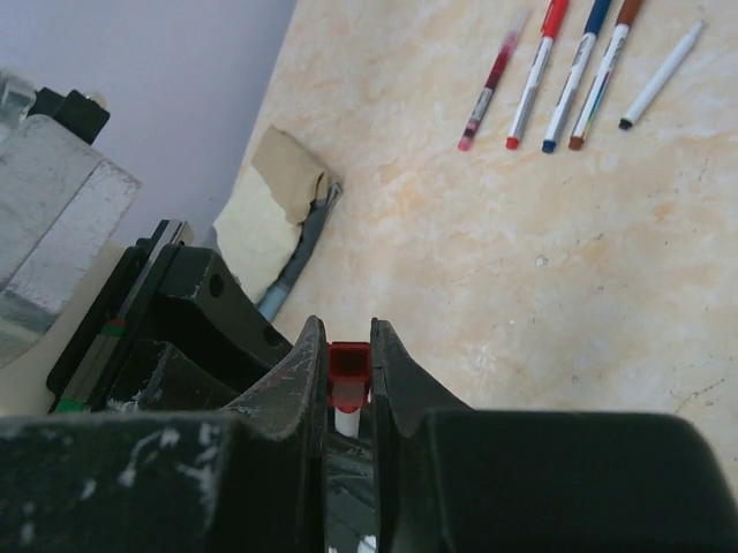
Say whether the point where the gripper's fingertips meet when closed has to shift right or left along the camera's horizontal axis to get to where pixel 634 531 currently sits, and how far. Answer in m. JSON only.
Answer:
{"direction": "right", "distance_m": 0.021}

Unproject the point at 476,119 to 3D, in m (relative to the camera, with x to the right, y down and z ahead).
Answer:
(0.098, -0.147, 0.411)

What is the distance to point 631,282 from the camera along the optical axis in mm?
296

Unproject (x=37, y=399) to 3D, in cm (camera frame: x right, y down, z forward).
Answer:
(-8.3, 3.0, 11.2)

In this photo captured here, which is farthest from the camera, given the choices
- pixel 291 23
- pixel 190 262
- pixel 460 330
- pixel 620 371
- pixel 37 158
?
pixel 291 23

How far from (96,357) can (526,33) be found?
0.436 m

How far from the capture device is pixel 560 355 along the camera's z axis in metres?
0.314

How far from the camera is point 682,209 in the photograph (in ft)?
0.945

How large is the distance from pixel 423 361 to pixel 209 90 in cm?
58.3

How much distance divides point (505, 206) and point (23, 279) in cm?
35.1

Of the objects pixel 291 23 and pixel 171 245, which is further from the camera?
pixel 291 23

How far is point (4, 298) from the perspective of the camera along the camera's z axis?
73mm

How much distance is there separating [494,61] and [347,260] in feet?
0.792

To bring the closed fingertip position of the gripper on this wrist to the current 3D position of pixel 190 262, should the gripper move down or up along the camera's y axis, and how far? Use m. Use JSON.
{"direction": "up", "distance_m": 0.026}

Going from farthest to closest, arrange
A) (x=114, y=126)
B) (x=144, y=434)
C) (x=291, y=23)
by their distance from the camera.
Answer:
(x=291, y=23), (x=114, y=126), (x=144, y=434)

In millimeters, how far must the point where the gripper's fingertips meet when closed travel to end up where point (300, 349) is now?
31

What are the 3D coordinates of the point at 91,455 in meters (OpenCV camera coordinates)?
(-0.020, 0.013, 0.032)

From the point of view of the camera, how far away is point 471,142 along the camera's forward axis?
0.416m

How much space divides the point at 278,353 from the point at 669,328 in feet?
0.800

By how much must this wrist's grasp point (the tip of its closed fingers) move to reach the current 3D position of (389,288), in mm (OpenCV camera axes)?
(23, -12, 286)

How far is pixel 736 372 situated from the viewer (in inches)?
9.80

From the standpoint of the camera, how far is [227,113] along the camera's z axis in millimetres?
744

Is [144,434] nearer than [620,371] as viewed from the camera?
Yes

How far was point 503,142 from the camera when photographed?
39.3 centimetres

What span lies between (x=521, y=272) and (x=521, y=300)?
22mm

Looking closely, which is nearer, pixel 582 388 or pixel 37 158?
pixel 37 158

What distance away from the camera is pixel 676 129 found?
303 mm
